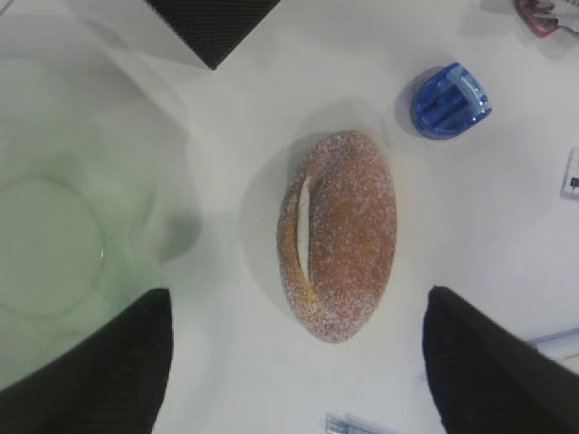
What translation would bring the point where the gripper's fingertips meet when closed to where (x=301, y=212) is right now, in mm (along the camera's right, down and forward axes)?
(3, -26, 99)

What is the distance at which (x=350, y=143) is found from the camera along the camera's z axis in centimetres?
23.3

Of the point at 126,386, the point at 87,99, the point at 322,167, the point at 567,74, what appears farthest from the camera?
the point at 87,99

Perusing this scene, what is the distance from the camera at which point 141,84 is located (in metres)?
0.287

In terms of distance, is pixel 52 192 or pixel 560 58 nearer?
pixel 560 58

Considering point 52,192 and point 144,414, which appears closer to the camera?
point 144,414

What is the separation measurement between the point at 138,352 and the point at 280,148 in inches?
7.71

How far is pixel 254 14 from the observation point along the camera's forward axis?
26.5 centimetres

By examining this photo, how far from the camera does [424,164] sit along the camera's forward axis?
269mm

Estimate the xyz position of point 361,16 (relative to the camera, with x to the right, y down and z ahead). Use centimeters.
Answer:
(4.4, -11.3, 27.4)

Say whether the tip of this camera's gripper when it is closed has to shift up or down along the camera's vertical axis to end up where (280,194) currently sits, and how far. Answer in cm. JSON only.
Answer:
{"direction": "up", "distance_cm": 3.6}

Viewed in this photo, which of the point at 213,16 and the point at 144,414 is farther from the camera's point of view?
the point at 213,16

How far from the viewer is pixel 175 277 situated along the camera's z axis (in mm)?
284

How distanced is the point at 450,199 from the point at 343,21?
0.127m

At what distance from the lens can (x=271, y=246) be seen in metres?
0.277

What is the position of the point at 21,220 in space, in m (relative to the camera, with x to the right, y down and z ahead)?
(-0.175, 0.012, 0.291)

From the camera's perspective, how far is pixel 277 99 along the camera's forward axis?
27.9 centimetres

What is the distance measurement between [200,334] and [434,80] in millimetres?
209

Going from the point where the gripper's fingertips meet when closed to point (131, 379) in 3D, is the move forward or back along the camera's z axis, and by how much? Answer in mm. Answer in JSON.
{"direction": "back", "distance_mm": 28}

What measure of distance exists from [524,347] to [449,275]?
0.612 ft

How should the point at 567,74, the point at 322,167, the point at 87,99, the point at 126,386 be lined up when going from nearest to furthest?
the point at 126,386
the point at 322,167
the point at 567,74
the point at 87,99

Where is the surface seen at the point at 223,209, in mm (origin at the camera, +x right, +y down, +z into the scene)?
(-43, 5, 281)

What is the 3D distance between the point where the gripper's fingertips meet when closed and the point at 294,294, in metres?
0.106

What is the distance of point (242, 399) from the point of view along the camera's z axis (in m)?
0.279

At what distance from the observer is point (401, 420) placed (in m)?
0.269

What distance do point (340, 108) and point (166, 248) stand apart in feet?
0.464

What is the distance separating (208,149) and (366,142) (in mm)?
104
